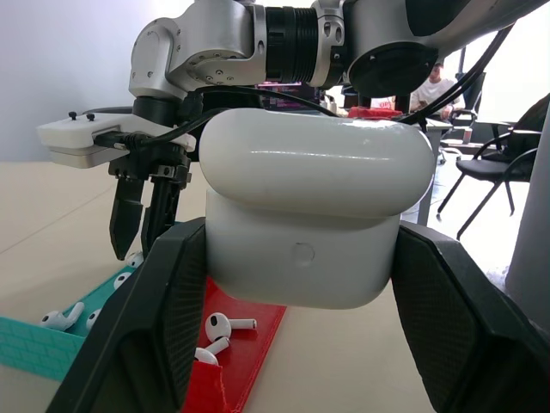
[request] Report the depth value at the glossy white rounded earbud case at (319, 219). (Unit: cm) A rough figure will do. Write numbers in words.
[reply] eight centimetres
[request] Report the depth value at point (52, 383). (Unit: cm) A rough figure will do. Write numbers in words.
[reply] nineteen centimetres
[request] Report the depth value at point (58, 369). (Unit: cm) A rough figure will do. Write numbers in words.
[reply] nineteen centimetres
[request] Report the depth value at point (440, 266). (Unit: cm) A rough figure will do. Write numbers in words.
[reply] seven centimetres
